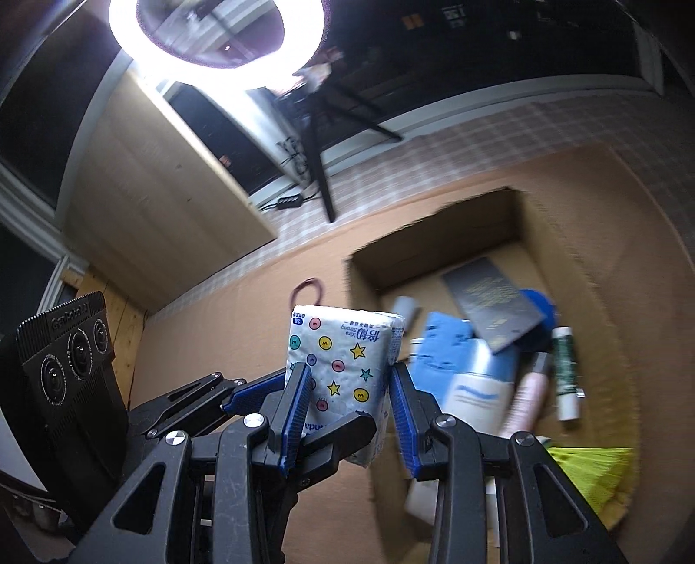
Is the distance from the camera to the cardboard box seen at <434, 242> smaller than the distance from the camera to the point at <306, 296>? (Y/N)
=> Y
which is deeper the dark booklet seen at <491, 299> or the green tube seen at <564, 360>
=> dark booklet
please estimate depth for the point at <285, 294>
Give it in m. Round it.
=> 0.36
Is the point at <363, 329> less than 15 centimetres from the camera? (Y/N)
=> Y
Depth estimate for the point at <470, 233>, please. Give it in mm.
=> 215
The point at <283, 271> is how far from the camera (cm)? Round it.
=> 38
